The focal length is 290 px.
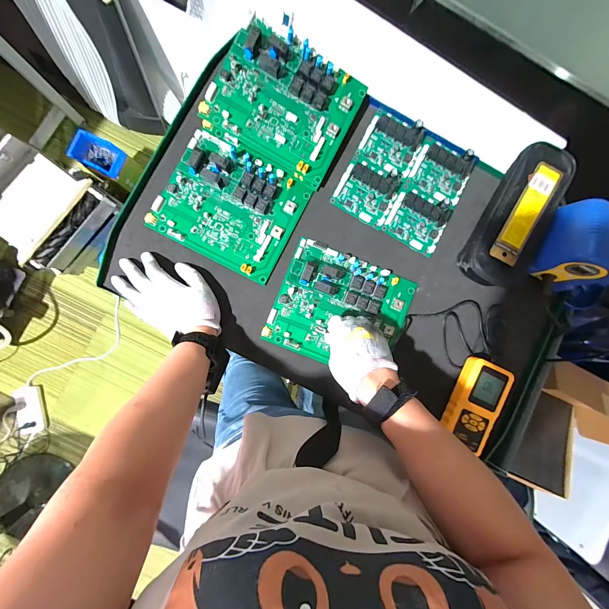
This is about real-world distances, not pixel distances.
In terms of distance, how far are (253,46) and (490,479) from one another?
24.02 inches

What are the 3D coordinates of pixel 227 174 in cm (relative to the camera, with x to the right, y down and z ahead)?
(-11.8, -19.9, 44.2)

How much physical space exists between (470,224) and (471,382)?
0.850 feet

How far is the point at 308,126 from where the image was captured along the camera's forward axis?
17.40 inches

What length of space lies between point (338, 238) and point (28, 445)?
1554 mm

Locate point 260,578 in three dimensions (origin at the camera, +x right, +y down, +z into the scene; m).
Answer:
(-0.024, 0.150, 0.158)

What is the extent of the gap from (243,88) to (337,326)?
374mm

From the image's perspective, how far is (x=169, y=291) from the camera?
15.92 inches

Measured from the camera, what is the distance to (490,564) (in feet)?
0.900

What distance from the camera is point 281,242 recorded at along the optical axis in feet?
1.487

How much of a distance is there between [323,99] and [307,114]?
3.0cm

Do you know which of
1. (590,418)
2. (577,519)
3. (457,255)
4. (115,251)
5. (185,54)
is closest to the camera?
(115,251)

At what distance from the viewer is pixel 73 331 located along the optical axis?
1.256 metres

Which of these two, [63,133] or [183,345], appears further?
[63,133]

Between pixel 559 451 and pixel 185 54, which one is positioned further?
pixel 185 54

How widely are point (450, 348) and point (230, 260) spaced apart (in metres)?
0.380

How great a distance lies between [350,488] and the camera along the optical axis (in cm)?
27.3

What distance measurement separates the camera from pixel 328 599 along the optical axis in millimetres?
157

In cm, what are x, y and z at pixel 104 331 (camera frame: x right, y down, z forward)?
(-85.1, 11.5, 123.1)

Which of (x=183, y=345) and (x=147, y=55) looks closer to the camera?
(x=183, y=345)

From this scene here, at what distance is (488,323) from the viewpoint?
47.5 cm

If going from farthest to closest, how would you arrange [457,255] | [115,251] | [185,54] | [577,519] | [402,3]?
[185,54], [577,519], [402,3], [457,255], [115,251]

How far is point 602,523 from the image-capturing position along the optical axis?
2.665 ft
